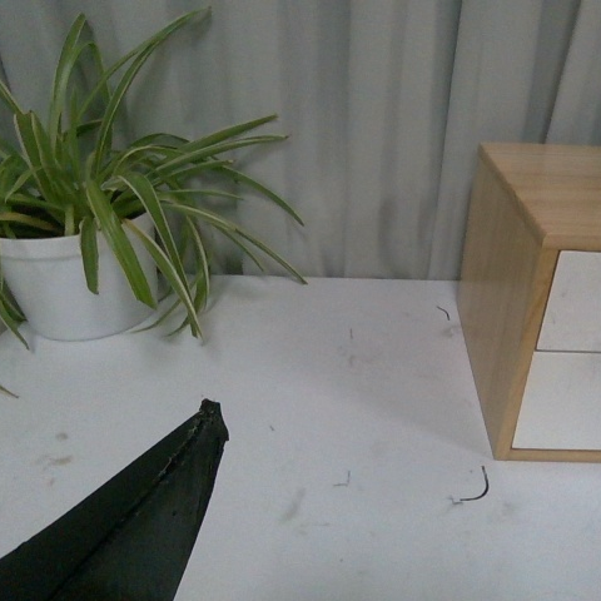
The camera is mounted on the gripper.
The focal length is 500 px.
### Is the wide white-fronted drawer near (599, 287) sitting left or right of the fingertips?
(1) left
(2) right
2

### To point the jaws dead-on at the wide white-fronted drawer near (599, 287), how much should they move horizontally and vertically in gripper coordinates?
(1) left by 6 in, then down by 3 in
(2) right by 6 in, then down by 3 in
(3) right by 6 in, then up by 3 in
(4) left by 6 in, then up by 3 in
2

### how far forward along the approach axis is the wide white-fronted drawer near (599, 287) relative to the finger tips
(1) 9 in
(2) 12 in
1

